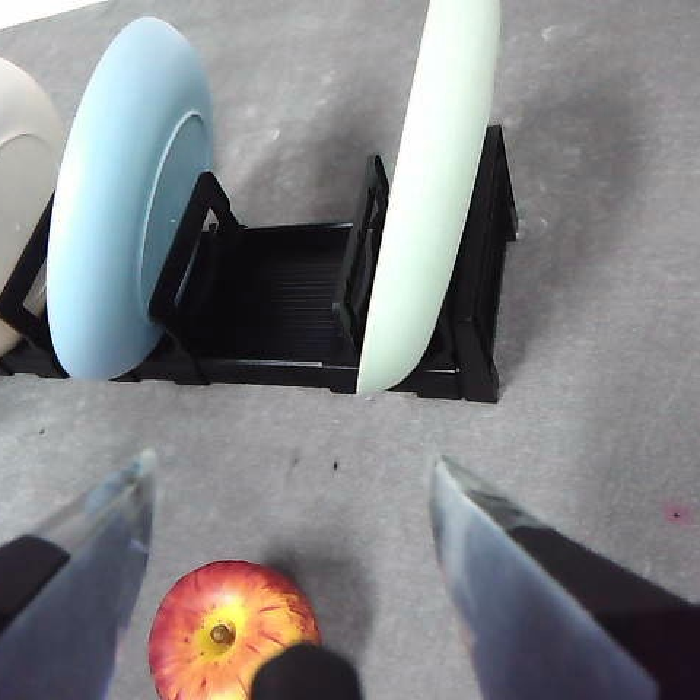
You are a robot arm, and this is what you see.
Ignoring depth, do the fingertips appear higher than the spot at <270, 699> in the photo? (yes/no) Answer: yes
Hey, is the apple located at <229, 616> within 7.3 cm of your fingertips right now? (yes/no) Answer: no
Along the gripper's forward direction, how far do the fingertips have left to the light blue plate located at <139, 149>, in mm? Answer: 190 mm
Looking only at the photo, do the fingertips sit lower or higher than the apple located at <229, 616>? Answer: higher
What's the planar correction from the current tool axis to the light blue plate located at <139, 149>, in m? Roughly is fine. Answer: left by 0.07 m, then up by 0.05 m
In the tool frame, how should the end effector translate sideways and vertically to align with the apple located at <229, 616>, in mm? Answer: left by 27 mm, then down by 131 mm
